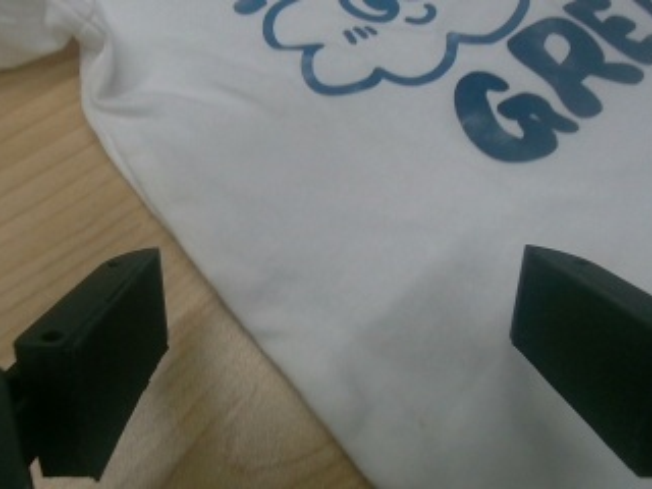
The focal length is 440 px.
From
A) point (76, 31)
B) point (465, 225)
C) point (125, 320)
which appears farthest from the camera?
point (76, 31)

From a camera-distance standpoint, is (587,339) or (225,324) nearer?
(587,339)

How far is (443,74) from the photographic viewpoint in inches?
6.19

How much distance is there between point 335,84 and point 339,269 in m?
0.068

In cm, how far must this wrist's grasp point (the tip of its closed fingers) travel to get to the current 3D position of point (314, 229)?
1.9

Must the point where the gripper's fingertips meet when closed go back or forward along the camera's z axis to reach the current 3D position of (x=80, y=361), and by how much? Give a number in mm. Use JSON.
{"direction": "back", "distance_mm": 55}

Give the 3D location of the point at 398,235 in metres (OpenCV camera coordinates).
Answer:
(0.020, -0.003, 0.129)

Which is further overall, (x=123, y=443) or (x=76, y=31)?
(x=76, y=31)

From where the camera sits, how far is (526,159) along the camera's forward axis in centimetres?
14.4

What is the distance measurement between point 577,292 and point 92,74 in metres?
0.158

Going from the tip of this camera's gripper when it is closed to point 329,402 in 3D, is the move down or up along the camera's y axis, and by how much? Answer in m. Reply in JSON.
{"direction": "down", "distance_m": 0.031}

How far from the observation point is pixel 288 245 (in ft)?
0.410

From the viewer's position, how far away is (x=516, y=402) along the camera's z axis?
0.111 m

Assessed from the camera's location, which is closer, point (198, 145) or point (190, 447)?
point (190, 447)

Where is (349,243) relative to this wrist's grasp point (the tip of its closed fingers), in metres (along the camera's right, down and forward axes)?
(0.006, -0.008, 0.013)

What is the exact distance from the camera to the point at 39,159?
132 mm

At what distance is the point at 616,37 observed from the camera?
0.557 ft

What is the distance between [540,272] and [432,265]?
1.53 inches

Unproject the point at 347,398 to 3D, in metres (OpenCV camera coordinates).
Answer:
(0.005, 0.038, 0.108)

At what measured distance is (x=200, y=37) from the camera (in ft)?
0.521

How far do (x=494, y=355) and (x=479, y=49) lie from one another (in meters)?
0.110

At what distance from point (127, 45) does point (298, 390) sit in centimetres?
13.5

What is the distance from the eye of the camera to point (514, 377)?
11.4 centimetres

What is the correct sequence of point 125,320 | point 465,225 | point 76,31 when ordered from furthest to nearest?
1. point 76,31
2. point 465,225
3. point 125,320

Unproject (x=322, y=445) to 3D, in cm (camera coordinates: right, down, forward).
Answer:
(-0.1, 4.7, 10.4)

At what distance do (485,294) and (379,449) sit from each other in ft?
0.162

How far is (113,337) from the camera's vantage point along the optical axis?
6.9cm
